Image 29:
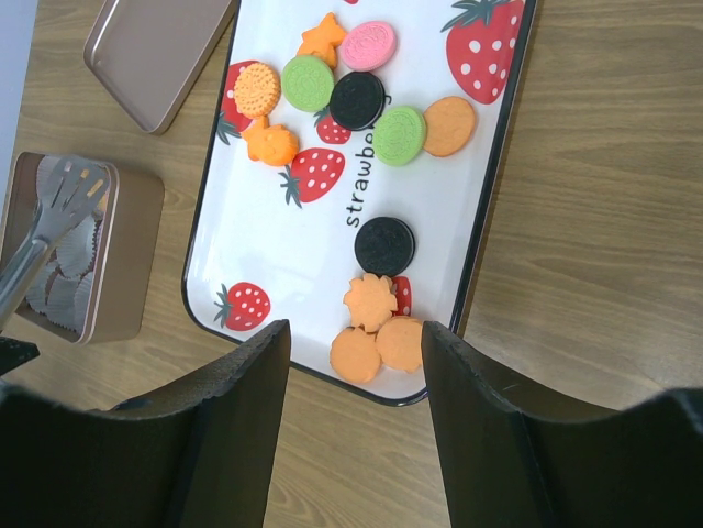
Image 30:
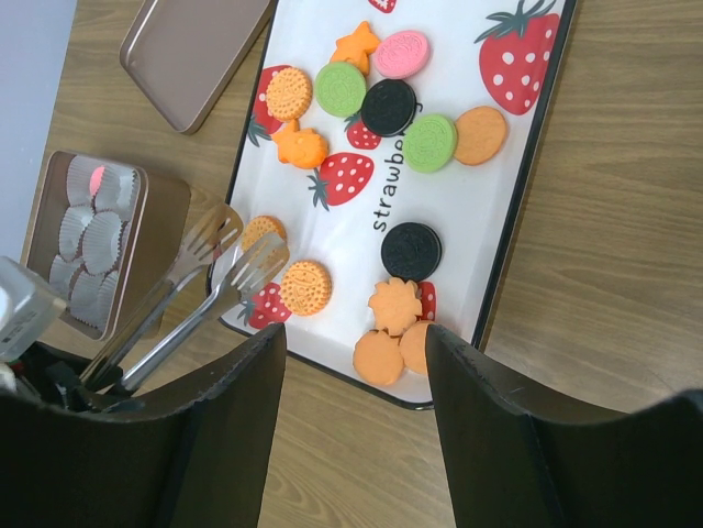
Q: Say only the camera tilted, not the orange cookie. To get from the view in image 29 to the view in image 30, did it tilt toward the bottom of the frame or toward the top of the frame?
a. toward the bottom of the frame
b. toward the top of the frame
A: b. toward the top of the frame
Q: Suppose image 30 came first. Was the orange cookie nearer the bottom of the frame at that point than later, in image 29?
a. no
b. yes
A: b. yes
